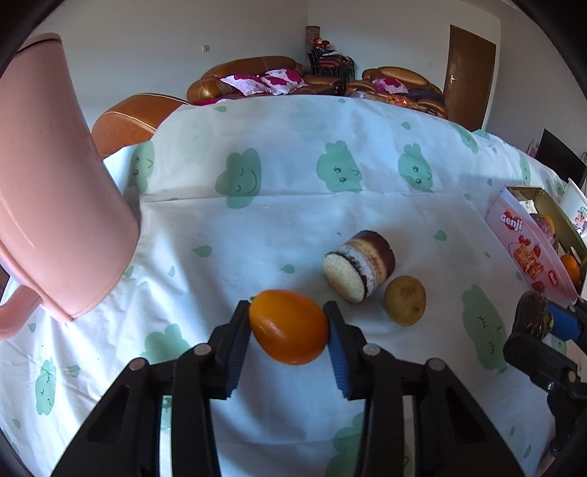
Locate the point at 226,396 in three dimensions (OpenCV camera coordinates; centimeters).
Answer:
(-2.1, 5.0, 6.4)

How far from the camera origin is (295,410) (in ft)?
0.30

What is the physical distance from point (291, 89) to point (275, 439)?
276.8cm

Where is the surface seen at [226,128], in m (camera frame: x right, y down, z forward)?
(-0.061, -0.122, 0.194)

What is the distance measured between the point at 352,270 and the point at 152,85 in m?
2.46

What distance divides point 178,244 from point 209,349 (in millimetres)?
98

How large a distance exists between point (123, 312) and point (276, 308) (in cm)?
11.6

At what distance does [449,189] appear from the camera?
202mm

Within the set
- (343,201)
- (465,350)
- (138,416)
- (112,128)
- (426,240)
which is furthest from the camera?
(112,128)

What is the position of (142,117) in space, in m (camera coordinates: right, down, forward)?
(-0.639, -0.588, 0.709)

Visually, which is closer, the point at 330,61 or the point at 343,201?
the point at 343,201

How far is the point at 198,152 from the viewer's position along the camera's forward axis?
0.635 feet

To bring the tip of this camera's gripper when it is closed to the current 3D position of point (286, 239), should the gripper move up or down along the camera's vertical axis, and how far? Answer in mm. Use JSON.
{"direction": "up", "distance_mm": 43}

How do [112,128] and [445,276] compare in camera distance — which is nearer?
[445,276]

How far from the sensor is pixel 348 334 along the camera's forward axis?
8.7 centimetres

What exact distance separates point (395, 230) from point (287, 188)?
0.10m

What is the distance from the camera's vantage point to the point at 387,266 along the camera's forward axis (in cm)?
11.6

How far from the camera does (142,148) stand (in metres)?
0.19

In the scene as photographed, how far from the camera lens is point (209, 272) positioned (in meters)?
0.14

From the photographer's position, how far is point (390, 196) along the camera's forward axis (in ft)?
0.62

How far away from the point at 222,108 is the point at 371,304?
232 millimetres

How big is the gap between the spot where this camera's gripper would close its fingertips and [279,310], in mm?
36

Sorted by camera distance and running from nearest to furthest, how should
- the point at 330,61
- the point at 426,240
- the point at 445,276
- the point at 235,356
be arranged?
the point at 235,356, the point at 445,276, the point at 426,240, the point at 330,61

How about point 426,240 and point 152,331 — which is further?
point 426,240

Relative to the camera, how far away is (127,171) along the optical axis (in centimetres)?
19.2

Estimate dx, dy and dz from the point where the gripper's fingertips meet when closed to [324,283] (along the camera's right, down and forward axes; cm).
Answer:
(2.4, -1.5, 0.7)

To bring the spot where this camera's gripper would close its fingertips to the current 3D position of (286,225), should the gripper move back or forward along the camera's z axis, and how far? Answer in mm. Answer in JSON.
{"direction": "forward", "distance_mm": 38}
